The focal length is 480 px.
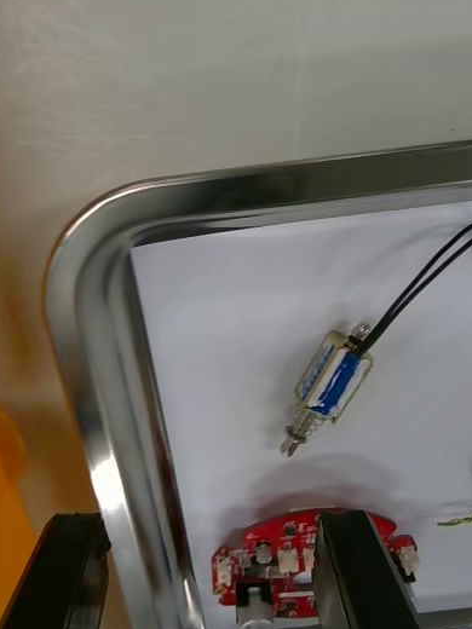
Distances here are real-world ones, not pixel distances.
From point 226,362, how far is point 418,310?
0.246 feet

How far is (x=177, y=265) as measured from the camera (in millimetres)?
167

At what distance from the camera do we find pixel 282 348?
183 mm

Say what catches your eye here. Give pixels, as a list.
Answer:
- blue band (332, 381)
- thin black cable (431, 272)

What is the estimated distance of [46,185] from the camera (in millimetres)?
155

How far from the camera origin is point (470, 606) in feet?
0.83

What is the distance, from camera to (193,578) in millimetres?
226

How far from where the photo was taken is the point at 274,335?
0.593 feet

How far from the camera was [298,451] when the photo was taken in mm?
203

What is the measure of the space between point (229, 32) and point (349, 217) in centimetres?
7.1

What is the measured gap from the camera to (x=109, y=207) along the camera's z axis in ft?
0.43

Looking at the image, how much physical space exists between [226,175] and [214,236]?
1.42 inches

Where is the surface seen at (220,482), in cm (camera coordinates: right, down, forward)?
(-0.7, 7.2, 20.6)

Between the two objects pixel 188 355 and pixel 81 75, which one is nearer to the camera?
pixel 81 75

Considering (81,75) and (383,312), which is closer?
(81,75)

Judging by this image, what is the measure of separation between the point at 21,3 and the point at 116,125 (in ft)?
0.14

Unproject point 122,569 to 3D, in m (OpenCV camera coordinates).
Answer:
(-0.044, 0.098, 0.183)

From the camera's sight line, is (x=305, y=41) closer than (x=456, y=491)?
Yes
